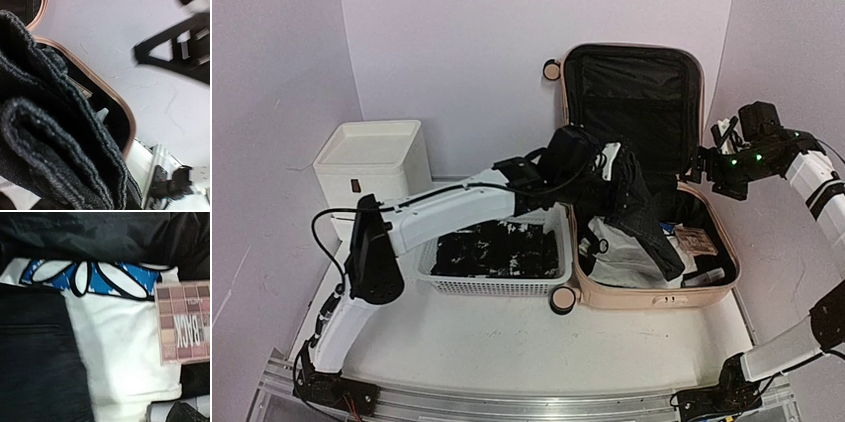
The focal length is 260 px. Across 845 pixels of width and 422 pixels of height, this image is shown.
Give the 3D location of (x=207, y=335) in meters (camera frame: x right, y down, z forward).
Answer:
(0.131, 0.025, 0.316)

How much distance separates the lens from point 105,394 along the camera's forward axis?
0.344 metres

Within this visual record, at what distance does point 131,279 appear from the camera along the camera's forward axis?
1.175ft

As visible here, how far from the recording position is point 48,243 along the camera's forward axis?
16.03 inches

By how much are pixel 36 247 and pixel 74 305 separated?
5.16 inches

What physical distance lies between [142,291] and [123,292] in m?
0.027

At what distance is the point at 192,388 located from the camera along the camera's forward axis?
326mm

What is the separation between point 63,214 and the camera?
1.194 feet

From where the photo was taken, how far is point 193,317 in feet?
1.060

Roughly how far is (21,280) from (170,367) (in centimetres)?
25.0

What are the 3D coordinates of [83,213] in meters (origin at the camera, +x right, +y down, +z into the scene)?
(-0.030, -0.152, 0.362)

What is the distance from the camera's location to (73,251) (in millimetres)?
404

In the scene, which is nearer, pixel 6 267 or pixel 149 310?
pixel 149 310

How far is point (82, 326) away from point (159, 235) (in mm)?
177

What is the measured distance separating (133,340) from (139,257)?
130mm

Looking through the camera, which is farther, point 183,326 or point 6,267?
point 6,267

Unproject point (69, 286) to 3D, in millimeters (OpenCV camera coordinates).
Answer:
(-51, -43, 369)

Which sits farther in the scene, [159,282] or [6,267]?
[6,267]

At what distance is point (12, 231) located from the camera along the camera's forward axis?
394 millimetres

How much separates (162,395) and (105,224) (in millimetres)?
256

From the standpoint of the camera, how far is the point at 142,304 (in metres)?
0.354
